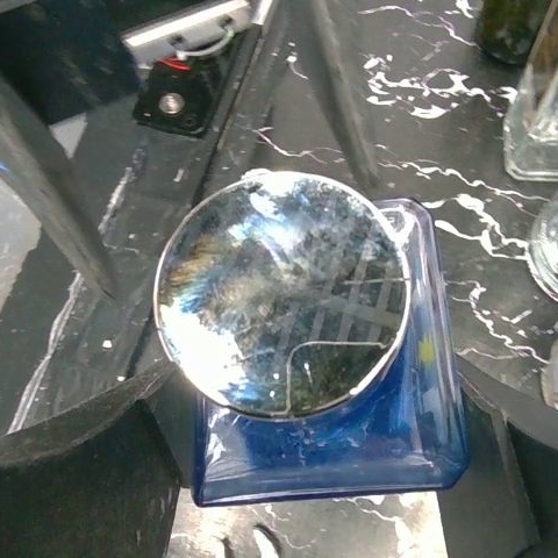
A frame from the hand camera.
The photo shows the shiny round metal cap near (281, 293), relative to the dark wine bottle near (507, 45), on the left.
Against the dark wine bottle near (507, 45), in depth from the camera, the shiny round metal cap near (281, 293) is closer.
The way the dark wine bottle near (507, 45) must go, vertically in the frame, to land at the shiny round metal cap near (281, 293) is down.
